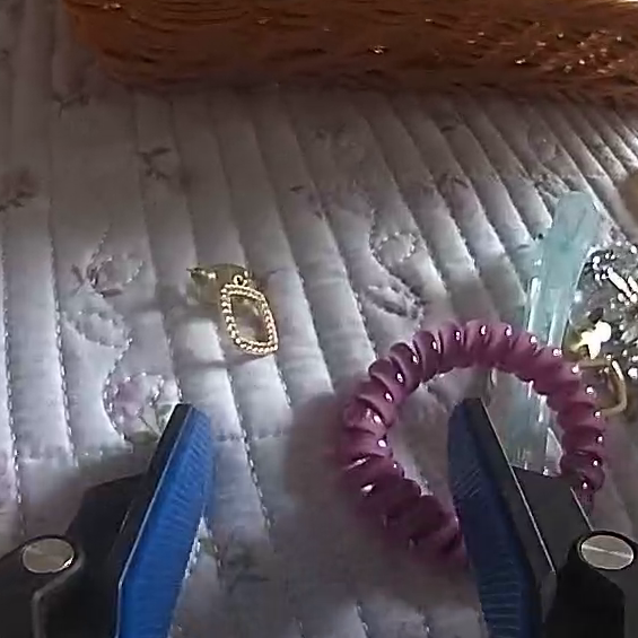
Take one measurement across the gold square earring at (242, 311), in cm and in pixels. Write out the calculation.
Real size ≈ 2.5 cm
Opposite edges: (203, 265), (275, 349)
Size in pixels = √((275 - 203)² + (349 - 265)²) = 111 px
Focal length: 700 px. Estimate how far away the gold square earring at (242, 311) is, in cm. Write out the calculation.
Distance from the camera = focal length · real size / size in pixels = 700 · 2.5 / 111 = 15.8 cm
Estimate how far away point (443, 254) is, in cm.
17.2
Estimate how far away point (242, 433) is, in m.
0.13
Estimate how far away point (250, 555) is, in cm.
11.3
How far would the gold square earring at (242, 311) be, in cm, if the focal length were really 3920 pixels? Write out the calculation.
Distance from the camera = focal length · real size / size in pixels = 3920 · 2.5 / 111 = 88.3 cm
